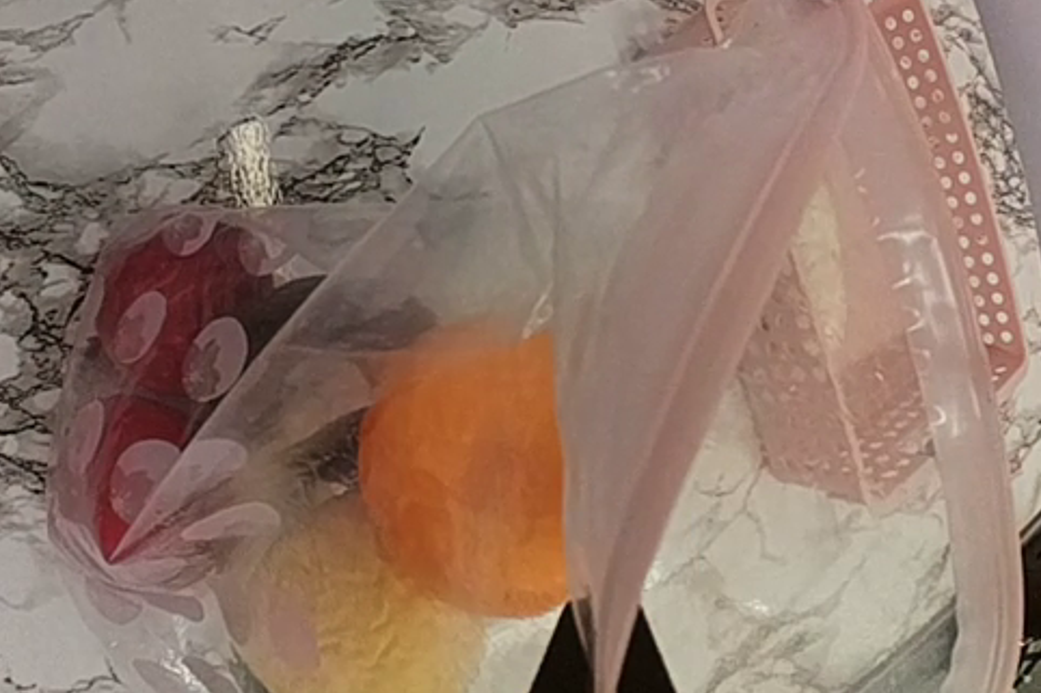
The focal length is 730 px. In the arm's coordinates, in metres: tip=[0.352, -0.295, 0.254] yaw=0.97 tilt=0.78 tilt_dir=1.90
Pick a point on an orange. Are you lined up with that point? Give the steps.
Orange: pixel (461, 460)
Where the gripper would land if lowered straight down: (326, 454)
Gap right in the picture ≈ 0.004 m
Gap up in the picture ≈ 0.017 m
Picture right, in the arm's axes = (cos(yaw), sin(yaw)) = (cos(0.97), sin(0.97)) = (0.565, 0.825)
Picture up, in the arm's axes = (-sin(yaw), cos(yaw)) = (-0.825, 0.565)
Move = gap right × picture right + gap up × picture up = 0.004 × (0.565, 0.825) + 0.017 × (-0.825, 0.565) = (-0.012, 0.013) m
Target = tip + move = (0.352, -0.295) + (-0.012, 0.013) = (0.340, -0.282) m
Length of the move = √((-0.012)² + 0.013²) = 0.018 m
Lined up (within 0.02 m)? 0.018 < 0.02, so yes
